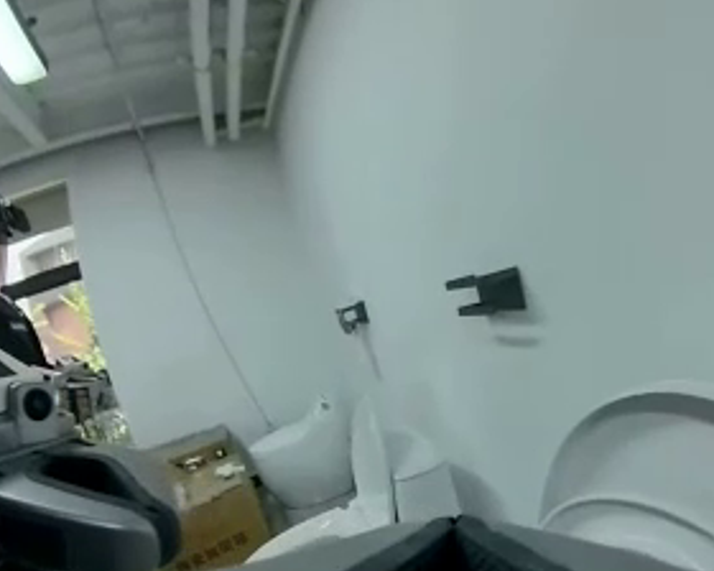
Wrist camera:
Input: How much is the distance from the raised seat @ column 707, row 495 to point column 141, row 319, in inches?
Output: 117.1 inches
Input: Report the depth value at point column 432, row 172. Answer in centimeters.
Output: 102.4 centimeters
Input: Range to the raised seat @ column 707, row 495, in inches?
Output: 9.0 inches
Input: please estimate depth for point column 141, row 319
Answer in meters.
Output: 2.601 meters
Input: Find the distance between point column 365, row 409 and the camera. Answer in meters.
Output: 1.133 meters
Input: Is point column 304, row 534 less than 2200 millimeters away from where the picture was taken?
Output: yep
